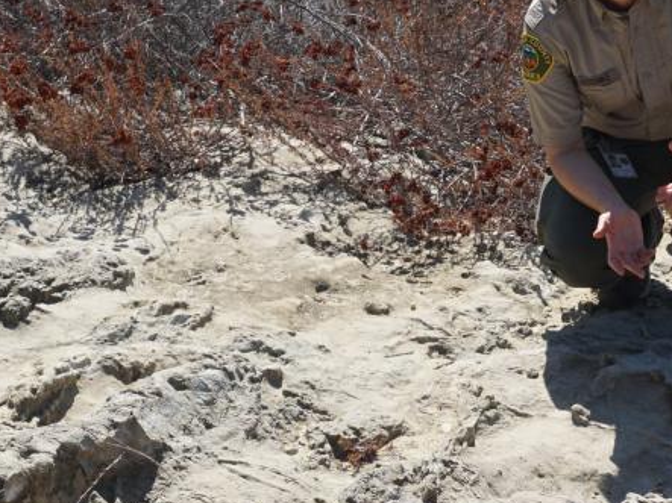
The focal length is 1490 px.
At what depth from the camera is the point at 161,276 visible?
4.59 meters

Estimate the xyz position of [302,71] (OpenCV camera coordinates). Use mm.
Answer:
(-134, -725, 6029)

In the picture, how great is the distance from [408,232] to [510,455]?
1.55m

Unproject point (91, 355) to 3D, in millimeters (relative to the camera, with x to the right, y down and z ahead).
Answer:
(-636, 271, 3902)

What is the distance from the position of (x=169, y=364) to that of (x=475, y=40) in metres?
2.58

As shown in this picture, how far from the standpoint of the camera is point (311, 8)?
668 cm

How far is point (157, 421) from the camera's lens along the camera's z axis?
3.61 metres

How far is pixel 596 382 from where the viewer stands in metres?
3.93

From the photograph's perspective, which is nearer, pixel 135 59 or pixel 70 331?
pixel 70 331

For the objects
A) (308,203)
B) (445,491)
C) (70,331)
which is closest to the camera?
(445,491)

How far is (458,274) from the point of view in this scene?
190 inches

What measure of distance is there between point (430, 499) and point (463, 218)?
5.92 feet

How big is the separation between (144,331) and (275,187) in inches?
51.8

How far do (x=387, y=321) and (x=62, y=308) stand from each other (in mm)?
946

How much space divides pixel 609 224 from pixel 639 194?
0.43 meters

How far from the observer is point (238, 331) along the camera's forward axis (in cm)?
420

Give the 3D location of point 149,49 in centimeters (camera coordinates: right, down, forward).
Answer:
(-79, -85, 633)

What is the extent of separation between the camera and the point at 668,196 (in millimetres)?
3712

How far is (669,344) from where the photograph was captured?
4.12m

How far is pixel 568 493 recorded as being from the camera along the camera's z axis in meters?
3.54

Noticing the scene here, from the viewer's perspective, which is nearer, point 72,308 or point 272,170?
point 72,308

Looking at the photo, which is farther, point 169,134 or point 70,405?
point 169,134

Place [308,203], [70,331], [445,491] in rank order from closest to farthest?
[445,491] < [70,331] < [308,203]
